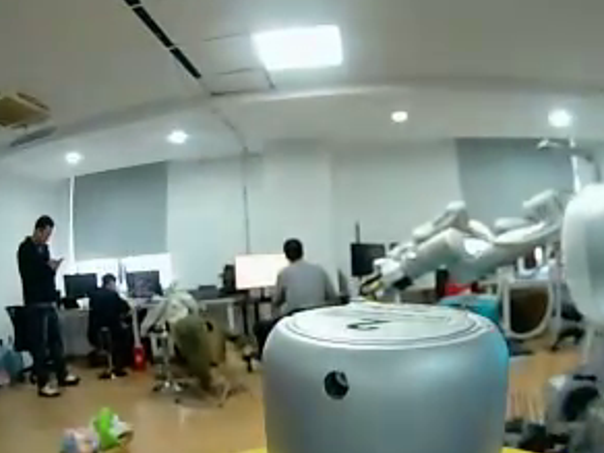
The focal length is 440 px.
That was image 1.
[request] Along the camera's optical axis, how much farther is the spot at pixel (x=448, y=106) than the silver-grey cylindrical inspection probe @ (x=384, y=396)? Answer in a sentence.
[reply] The depth of the spot at pixel (x=448, y=106) exceeds that of the silver-grey cylindrical inspection probe @ (x=384, y=396) by 396 cm.
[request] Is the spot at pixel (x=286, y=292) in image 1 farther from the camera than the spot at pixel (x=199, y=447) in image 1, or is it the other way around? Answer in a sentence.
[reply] Given the spot at pixel (x=286, y=292) in image 1 and the spot at pixel (x=199, y=447) in image 1, the farther one from the lens is the spot at pixel (x=286, y=292) in image 1.
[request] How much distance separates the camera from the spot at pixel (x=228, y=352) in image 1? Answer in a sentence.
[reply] The spot at pixel (x=228, y=352) in image 1 lies at roughly 379 cm from the camera.
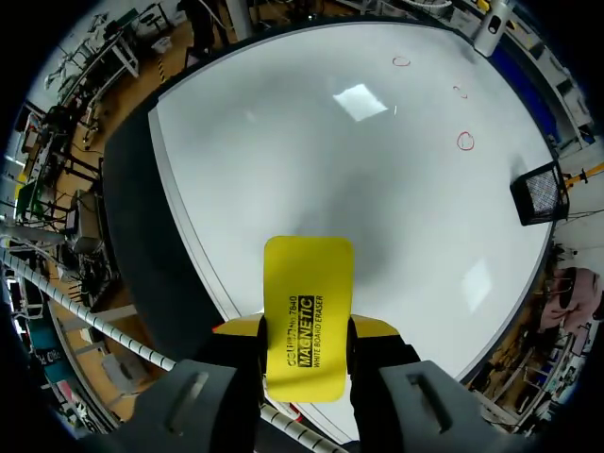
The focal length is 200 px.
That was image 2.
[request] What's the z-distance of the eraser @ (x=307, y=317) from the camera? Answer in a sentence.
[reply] The depth of the eraser @ (x=307, y=317) is 9 cm.
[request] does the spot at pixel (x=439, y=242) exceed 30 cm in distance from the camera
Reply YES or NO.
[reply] NO
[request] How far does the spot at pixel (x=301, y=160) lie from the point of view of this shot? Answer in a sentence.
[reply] From the viewpoint of this photo, the spot at pixel (x=301, y=160) is 18 cm away.
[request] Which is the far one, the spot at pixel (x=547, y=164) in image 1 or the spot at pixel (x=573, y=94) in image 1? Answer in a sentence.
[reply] Of the two, the spot at pixel (x=547, y=164) in image 1 and the spot at pixel (x=573, y=94) in image 1, the farther is the spot at pixel (x=547, y=164) in image 1.
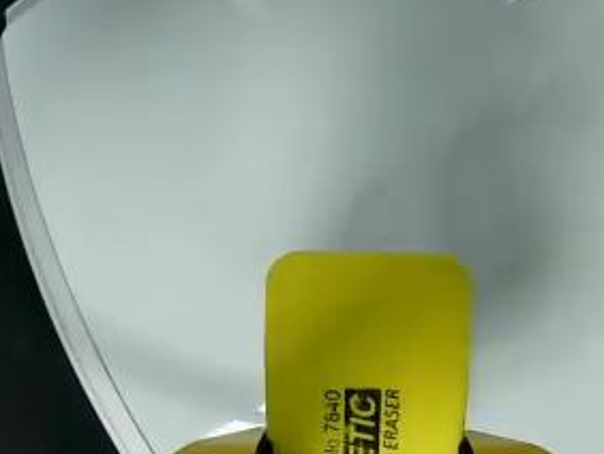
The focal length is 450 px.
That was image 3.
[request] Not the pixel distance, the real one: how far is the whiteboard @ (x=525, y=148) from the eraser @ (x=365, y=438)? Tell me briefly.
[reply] Straight-line distance, the whiteboard @ (x=525, y=148) to the eraser @ (x=365, y=438): 14 cm.
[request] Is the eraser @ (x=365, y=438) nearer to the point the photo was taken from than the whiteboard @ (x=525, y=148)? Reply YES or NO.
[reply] YES
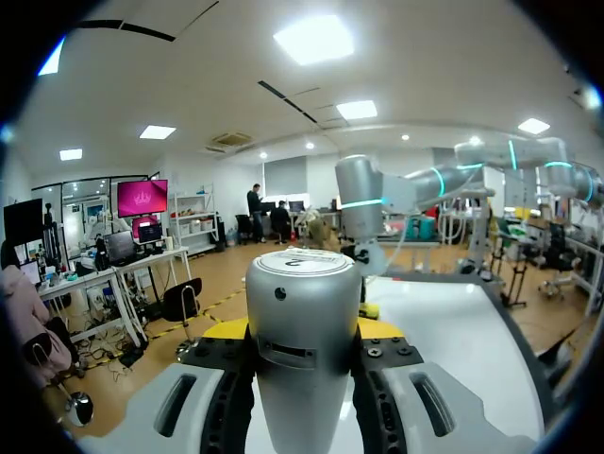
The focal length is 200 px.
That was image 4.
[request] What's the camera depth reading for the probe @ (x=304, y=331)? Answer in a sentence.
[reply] In camera coordinates, the probe @ (x=304, y=331) has a depth of 7 cm.
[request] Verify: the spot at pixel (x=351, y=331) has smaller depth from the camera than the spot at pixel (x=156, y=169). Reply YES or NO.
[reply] YES
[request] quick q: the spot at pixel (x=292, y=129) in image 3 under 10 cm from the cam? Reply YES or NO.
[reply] NO
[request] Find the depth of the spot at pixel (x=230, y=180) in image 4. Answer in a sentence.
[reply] In camera coordinates, the spot at pixel (x=230, y=180) in image 4 has a depth of 518 cm.
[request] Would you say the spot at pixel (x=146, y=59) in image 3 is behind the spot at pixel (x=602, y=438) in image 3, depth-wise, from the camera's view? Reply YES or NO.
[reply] YES
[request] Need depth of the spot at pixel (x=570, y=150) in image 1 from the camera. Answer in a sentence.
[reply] The distance from the camera to the spot at pixel (x=570, y=150) in image 1 is 438 cm.
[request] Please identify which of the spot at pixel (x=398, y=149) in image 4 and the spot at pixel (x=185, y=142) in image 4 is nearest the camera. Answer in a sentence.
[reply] The nearer to the camera, of the spot at pixel (x=398, y=149) in image 4 and the spot at pixel (x=185, y=142) in image 4, is the spot at pixel (x=185, y=142) in image 4.
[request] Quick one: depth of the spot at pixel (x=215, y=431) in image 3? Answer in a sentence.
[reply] The camera sees the spot at pixel (x=215, y=431) in image 3 at a depth of 18 cm.
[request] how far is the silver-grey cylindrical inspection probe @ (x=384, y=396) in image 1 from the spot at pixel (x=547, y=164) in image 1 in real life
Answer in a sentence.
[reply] The straight-line distance between the spot at pixel (x=547, y=164) in image 1 and the silver-grey cylindrical inspection probe @ (x=384, y=396) in image 1 is 524 cm.
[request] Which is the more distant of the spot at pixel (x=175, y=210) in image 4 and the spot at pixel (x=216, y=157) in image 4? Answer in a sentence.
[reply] From the camera's viewpoint, the farther of the spot at pixel (x=175, y=210) in image 4 and the spot at pixel (x=216, y=157) in image 4 is the spot at pixel (x=216, y=157) in image 4.
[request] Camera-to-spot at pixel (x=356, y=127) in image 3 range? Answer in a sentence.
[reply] The spot at pixel (x=356, y=127) in image 3 sits 18 cm from the camera.
